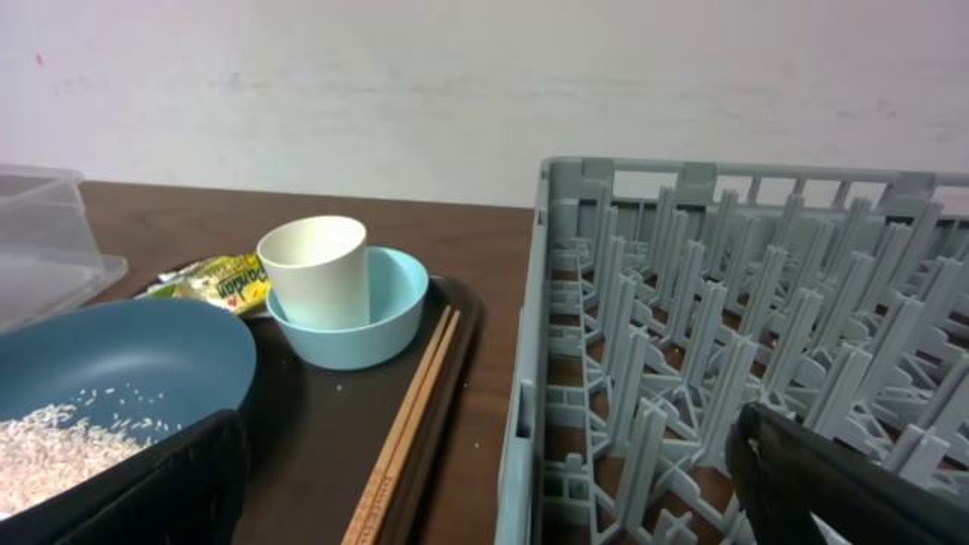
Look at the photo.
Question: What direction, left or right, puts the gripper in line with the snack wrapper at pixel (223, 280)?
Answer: left

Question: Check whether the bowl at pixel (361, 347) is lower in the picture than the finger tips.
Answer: no

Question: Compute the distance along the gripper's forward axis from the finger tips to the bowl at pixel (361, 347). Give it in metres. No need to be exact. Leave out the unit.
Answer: 0.21

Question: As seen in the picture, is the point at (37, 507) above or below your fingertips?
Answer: below

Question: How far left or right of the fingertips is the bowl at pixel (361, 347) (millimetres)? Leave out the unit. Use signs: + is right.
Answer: -84

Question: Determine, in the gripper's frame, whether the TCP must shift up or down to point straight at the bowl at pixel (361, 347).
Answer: down

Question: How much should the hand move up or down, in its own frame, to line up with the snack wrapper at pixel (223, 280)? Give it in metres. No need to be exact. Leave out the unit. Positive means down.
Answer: 0.10

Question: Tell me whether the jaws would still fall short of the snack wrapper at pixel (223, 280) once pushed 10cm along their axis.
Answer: yes

